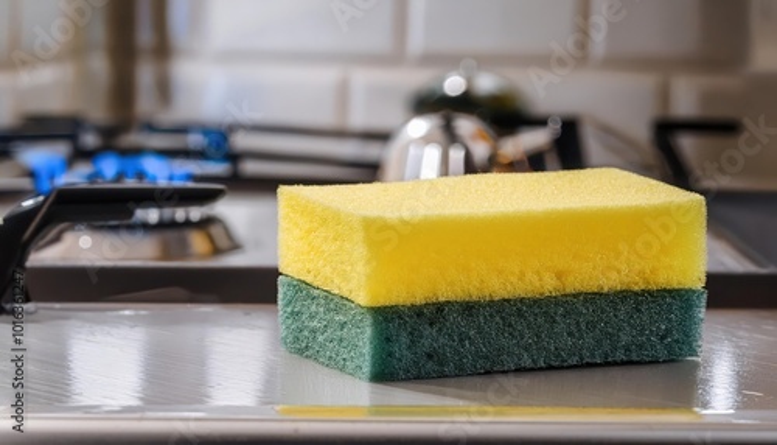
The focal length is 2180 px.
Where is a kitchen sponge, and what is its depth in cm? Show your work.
Position in the image: (493, 237)
Endpoints: (278, 240), (704, 234)
Apparent size = sqrt((704 - 278)^2 + (240 - 234)^2) = 426 px
Physical size: about 11.0 cm
Depth = focal length * physical size / apparent size = 2180 * 11.0 / 426 = 56.3 cm
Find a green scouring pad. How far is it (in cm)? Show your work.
Position in the image: (487, 332)
Endpoints: (282, 335), (701, 325)
Apparent size = sqrt((701 - 282)^2 + (335 - 325)^2) = 419 px
Physical size: about 11.0 cm
Depth = focal length * physical size / apparent size = 2180 * 11.0 / 419 = 57.2 cm
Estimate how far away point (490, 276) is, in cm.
56.1
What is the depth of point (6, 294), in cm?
63.3
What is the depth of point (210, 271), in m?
0.658
